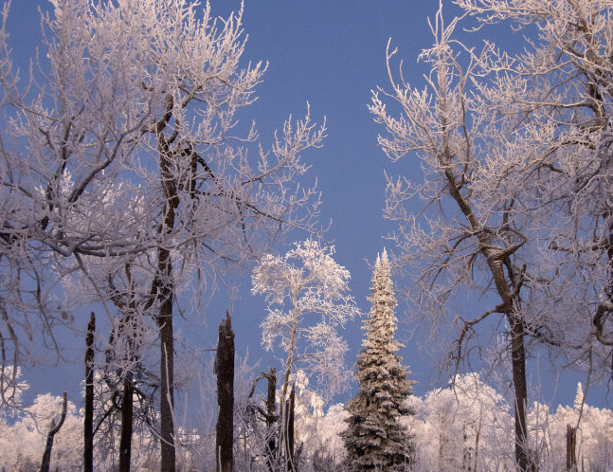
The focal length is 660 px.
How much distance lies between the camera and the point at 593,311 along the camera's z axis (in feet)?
34.4

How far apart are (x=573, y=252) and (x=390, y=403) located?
15.6 meters

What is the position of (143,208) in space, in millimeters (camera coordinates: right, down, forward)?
(-1878, -328, 7763)

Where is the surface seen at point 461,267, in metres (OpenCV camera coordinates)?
(2.88, 0.59, 12.06)

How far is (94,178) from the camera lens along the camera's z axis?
728 cm

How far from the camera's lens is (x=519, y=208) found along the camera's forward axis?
11.2 metres

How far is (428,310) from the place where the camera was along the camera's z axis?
12315 mm

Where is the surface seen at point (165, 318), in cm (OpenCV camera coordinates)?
(-251, 148, 1203)

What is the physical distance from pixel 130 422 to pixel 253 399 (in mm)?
5784

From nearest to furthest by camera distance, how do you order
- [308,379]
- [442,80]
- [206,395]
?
[206,395] < [442,80] < [308,379]

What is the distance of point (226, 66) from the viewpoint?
492 inches

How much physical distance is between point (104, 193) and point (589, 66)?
7.44 metres

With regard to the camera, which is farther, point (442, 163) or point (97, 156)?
point (442, 163)

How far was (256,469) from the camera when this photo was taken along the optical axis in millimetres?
19292

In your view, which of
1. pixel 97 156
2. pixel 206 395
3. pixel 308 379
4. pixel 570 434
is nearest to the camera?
pixel 206 395

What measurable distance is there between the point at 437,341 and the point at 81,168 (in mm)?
7963

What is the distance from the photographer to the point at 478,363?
42.2 ft

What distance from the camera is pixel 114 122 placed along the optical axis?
7187 mm

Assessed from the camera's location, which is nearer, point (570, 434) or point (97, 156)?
point (97, 156)

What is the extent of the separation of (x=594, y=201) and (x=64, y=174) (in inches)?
281

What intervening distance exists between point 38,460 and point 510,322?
181 ft

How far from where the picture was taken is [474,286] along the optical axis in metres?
12.3

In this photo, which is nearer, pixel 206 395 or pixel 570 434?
pixel 206 395
